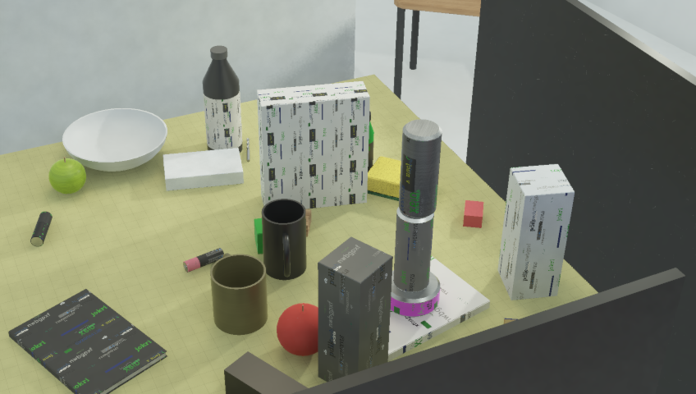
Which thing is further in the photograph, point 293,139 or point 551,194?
point 293,139

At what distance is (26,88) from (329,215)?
669 mm

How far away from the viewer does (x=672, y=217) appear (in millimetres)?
1808

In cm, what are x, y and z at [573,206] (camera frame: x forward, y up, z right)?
(208.2, -1.9, 45.1)

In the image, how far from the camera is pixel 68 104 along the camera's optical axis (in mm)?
2046

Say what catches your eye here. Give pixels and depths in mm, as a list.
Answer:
- battery [41, 229]: 1690 mm
- mug [284, 239]: 1558 mm

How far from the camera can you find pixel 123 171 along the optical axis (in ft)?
6.127

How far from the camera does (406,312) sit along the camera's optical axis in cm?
152.8

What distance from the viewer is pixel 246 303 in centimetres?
148.8

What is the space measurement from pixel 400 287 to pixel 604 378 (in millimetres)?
316

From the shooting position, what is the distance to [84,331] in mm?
1507

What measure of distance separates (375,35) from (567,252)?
2.350m

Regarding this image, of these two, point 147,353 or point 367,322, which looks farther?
point 147,353

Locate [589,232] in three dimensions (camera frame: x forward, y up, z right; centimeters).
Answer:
(205.1, -7.0, 47.7)

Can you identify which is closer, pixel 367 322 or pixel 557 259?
pixel 367 322

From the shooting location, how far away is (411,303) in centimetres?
151.7

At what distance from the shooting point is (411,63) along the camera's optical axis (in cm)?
407.5

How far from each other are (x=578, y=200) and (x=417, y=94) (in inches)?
75.38
